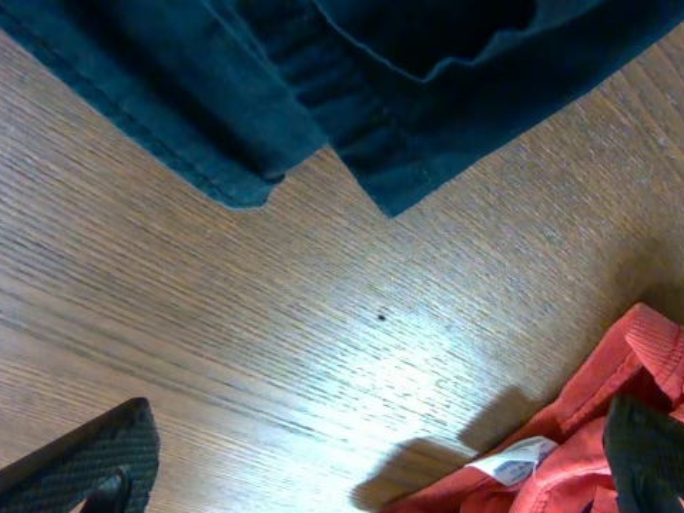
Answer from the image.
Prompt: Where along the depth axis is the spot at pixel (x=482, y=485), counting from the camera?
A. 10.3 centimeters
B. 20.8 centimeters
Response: B.

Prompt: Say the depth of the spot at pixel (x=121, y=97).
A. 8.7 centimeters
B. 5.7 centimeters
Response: A.

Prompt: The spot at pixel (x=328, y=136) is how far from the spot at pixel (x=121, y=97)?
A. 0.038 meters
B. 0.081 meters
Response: A.

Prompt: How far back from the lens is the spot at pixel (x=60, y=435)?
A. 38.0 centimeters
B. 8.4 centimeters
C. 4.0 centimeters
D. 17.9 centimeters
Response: D.

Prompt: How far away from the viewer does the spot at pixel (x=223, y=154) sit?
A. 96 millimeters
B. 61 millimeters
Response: A.

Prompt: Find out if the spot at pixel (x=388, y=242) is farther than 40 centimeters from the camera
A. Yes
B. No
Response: B.

